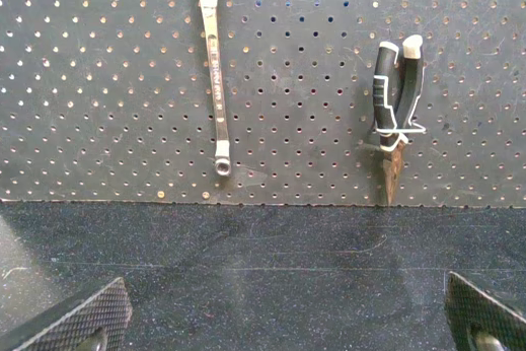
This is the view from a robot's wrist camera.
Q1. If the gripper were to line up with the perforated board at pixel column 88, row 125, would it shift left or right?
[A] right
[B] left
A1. B

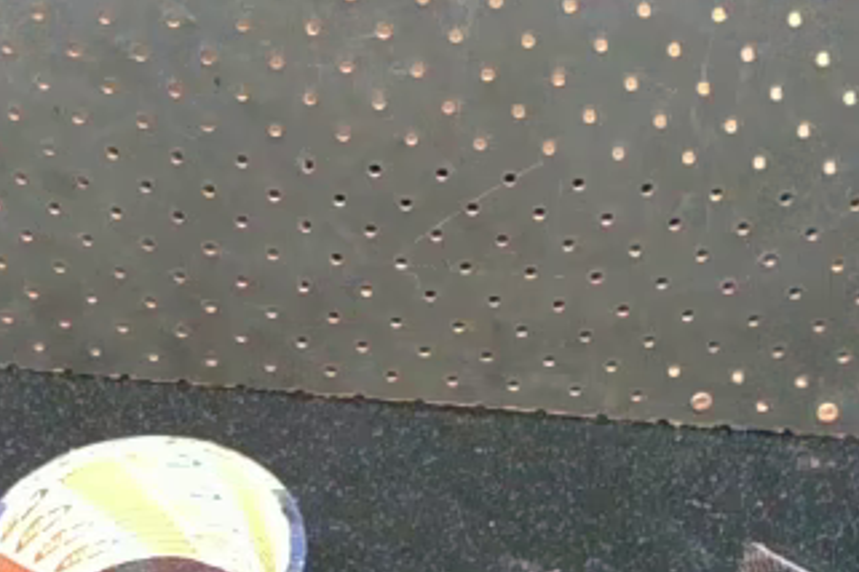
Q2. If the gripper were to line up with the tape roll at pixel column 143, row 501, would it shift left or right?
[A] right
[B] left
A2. B

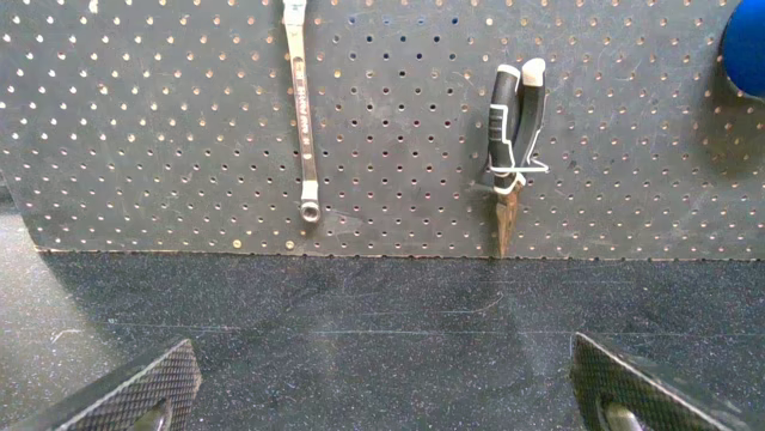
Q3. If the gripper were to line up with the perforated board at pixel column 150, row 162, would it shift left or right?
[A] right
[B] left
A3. B

